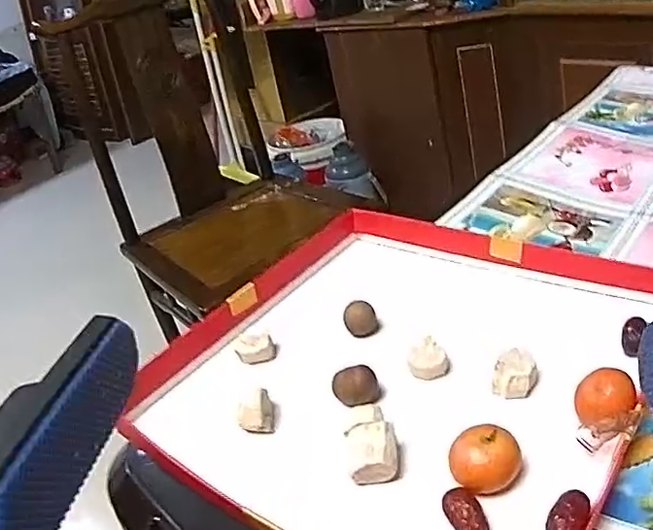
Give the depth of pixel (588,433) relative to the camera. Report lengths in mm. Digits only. 265
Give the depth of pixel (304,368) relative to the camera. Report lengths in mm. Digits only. 367
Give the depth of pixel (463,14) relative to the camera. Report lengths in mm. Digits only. 1492
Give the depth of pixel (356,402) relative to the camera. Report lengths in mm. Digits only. 325
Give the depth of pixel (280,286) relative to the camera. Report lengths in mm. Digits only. 431
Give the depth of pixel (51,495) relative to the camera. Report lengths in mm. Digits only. 83
